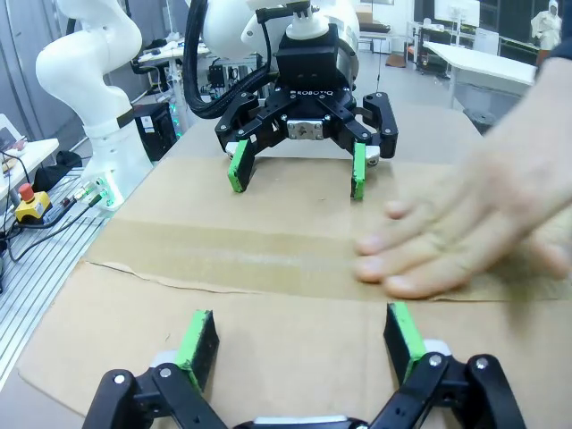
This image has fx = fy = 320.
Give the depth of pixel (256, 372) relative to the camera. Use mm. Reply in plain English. The range from the camera to pixel (256, 372) is 128 millimetres.
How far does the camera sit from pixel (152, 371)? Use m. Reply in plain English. Relative to the camera, pixel (152, 371) sits at a depth of 0.097 metres.
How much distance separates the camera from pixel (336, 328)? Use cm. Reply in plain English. In this image, the depth of pixel (336, 328) is roughly 14.2 centimetres.
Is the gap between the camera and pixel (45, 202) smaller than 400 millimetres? No.
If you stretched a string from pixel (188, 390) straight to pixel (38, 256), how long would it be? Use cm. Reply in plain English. The distance of pixel (188, 390) from pixel (38, 256) is about 67.7 centimetres.
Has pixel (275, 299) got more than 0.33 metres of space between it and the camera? No.
